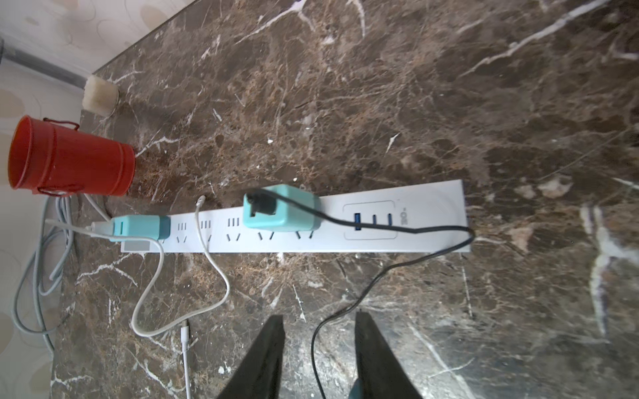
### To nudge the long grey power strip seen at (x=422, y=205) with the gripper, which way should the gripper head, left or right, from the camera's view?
right

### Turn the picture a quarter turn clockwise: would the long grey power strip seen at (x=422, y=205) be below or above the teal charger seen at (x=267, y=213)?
below

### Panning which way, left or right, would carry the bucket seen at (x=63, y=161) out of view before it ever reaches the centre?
right

